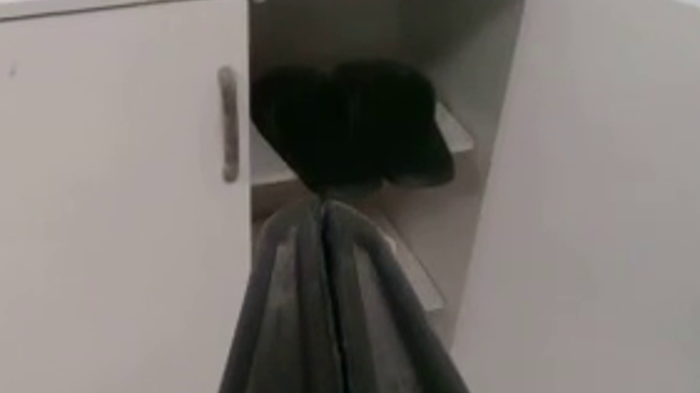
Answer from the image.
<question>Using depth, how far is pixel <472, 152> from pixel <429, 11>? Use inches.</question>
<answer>Approximately 5.5 in</answer>
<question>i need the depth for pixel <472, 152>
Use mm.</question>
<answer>Approximately 717 mm</answer>
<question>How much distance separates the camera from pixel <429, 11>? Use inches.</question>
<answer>Approximately 30.1 in</answer>
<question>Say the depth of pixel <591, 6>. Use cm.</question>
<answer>Approximately 56.2 cm</answer>
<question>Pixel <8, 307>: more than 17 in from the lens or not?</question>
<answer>Yep</answer>
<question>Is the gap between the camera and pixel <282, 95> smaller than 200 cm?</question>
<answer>Yep</answer>
